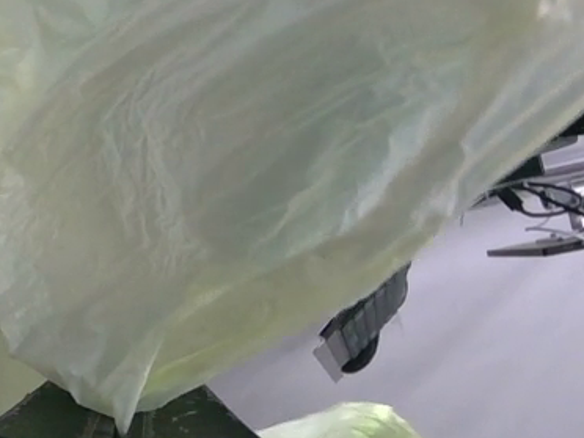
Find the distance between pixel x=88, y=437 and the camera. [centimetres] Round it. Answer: Approx. 7 centimetres
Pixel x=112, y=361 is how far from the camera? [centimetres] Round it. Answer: Approx. 10 centimetres
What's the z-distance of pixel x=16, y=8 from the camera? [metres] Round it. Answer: Approx. 0.23 metres
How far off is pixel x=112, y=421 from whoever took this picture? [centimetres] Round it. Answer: Approx. 8 centimetres
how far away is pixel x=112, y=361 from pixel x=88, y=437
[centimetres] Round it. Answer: Approx. 3 centimetres
